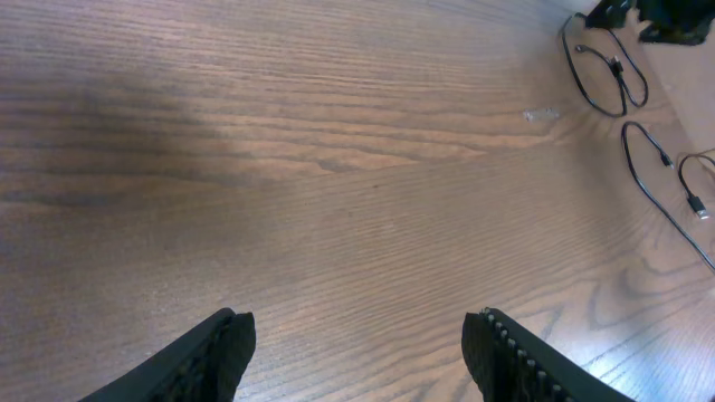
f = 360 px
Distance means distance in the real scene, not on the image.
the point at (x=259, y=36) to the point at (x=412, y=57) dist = 6.6 inches
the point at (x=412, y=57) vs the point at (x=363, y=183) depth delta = 3.3 inches
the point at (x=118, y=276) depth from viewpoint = 8.1 inches
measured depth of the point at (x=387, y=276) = 11.5 inches
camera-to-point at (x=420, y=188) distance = 13.4 inches
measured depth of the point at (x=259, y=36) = 11.9 inches
